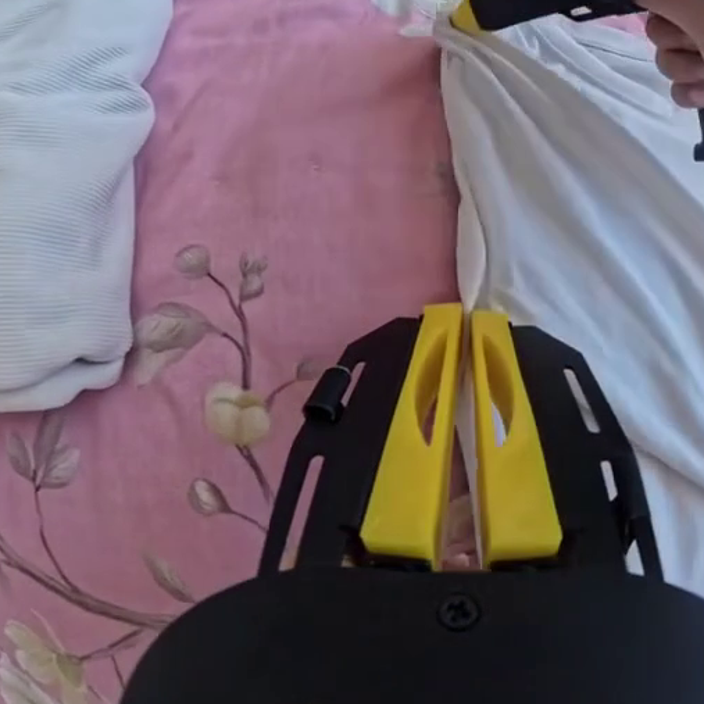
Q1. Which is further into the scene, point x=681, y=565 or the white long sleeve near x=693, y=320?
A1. The white long sleeve near x=693, y=320

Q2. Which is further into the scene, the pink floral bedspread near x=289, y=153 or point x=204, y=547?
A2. The pink floral bedspread near x=289, y=153

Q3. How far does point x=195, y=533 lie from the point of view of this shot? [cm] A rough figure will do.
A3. Approximately 18 cm

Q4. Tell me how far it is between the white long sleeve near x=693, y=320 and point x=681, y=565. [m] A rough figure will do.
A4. Approximately 0.17 m

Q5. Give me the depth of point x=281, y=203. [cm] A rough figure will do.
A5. Approximately 22 cm

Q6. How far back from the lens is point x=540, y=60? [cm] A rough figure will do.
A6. Approximately 24 cm

